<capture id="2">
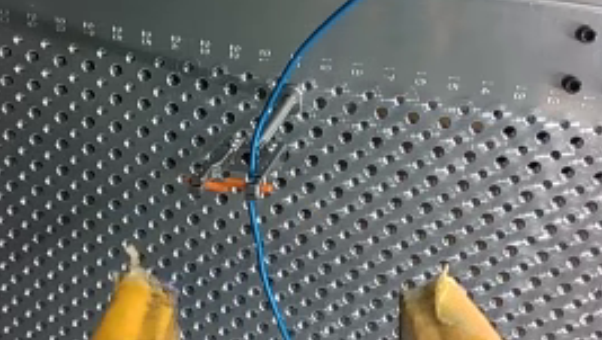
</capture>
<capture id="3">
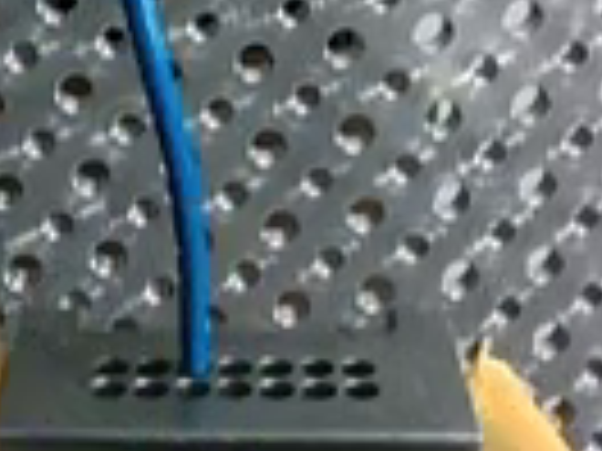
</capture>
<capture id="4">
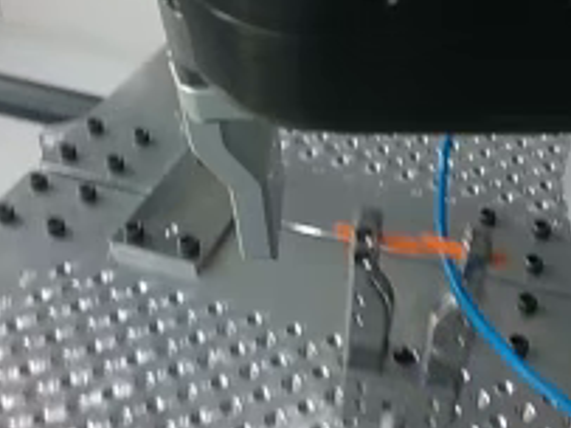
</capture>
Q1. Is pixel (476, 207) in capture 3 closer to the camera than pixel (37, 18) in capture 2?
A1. Yes

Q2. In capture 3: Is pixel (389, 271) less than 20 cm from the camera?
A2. No

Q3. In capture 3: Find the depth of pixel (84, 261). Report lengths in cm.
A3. About 31.2 cm

